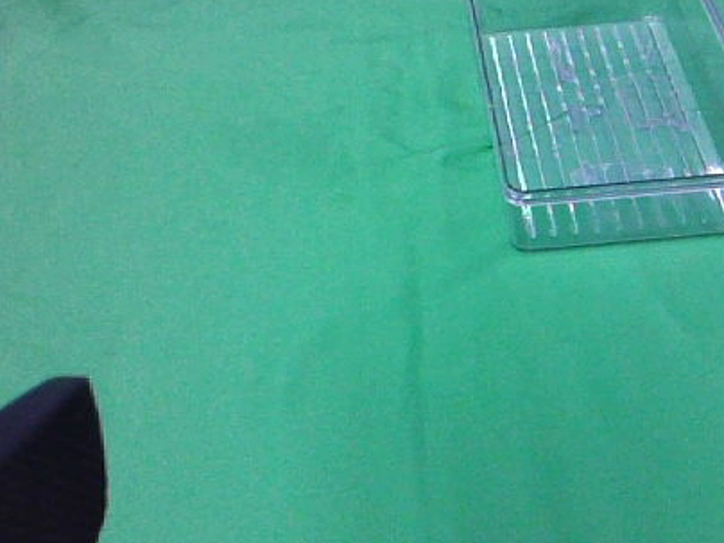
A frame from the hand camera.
Operator: How distant is the spot at (307, 25) from the spot at (536, 215), in metres? Answer in JSON.
Robot: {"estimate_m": 0.227}
Operator: Distance of the spot at (647, 524) from the lens, in metres? Answer in JSON.
Robot: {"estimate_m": 0.355}
Operator: Which one's further back, the spot at (0, 525) or the spot at (506, 149)? Answer in JSON.
Robot: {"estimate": "spot at (506, 149)"}
Operator: Figure out the depth difference between the spot at (307, 25) and the closer spot at (479, 418)
Answer in metres. Answer in JSON.
Robot: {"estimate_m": 0.170}
Operator: What's the z-distance of the spot at (382, 13) from the camera, in metres? Answer in JSON.
Robot: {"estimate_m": 0.561}
Operator: How far off is the spot at (536, 215) from whoever took this picture, in metres? Answer in JSON.
Robot: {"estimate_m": 0.415}
